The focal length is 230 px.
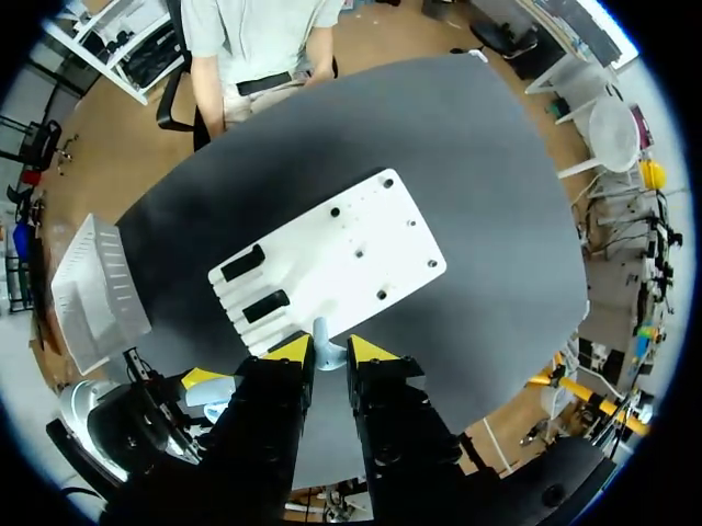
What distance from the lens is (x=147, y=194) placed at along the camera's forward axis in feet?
0.99

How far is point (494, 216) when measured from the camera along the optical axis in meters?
0.30

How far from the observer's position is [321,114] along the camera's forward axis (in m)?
0.30

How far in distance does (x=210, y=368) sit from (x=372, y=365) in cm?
33.8

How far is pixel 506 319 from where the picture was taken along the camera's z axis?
30.4 cm

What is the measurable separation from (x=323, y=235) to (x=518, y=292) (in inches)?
13.24

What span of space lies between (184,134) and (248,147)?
1.26 meters

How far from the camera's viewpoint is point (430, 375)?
0.30m

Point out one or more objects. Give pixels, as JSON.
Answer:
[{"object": "small pale earbud", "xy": [328, 355]}]

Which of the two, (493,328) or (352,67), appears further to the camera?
(352,67)

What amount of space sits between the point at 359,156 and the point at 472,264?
0.23 meters

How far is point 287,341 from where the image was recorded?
27.8 centimetres

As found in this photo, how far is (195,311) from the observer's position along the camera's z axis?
0.988ft

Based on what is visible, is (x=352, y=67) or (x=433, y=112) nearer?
(x=433, y=112)

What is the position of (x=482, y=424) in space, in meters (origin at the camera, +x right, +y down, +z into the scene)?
(0.954, 1.125, 1.005)

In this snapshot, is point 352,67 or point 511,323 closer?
point 511,323

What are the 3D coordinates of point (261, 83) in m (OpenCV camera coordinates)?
(-0.227, -0.511, 0.522)

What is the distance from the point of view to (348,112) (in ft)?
0.99
